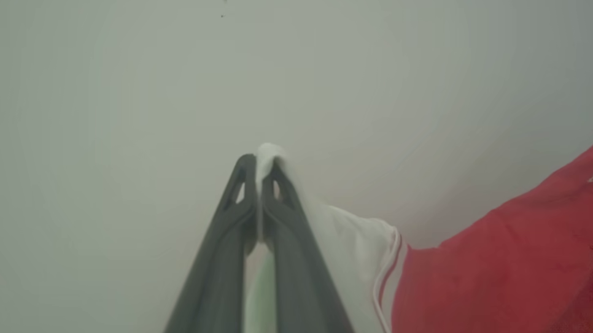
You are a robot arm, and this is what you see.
What's the distance from my viewpoint to the pale wall at pixel (127, 53) (millimetres)? No need to be exact. Answer in a sentence. Answer: Judging by eye, the pale wall at pixel (127, 53) is 237 mm from the camera.
What depth would a depth sensor at the camera report for the spot at pixel (215, 108) (millimetres)? No need to be exact. Tell me briefly. Answer: The spot at pixel (215, 108) sits 259 mm from the camera.
Is the spot at pixel (357, 202) or the spot at pixel (230, 160) the nearer one? Answer in a sentence. Answer: When the spot at pixel (357, 202) and the spot at pixel (230, 160) are compared by distance to the camera, the closer is the spot at pixel (230, 160).
Distance between the pale wall at pixel (127, 53) and the spot at pixel (425, 88) please
Report lengths in millimetres. No need to be exact. Answer in a sentence. Answer: The direct distance between the pale wall at pixel (127, 53) and the spot at pixel (425, 88) works out to 284 mm.
Need the farther of the spot at pixel (425, 88) and the spot at pixel (290, 15) from the camera. Answer in a sentence. Answer: Seen from the camera, of the spot at pixel (425, 88) and the spot at pixel (290, 15) the further one is the spot at pixel (425, 88).
How far does the camera sit from the spot at pixel (210, 157) (millimetres)? No need to be exact. Tell me briefly. Answer: The spot at pixel (210, 157) sits 267 mm from the camera.
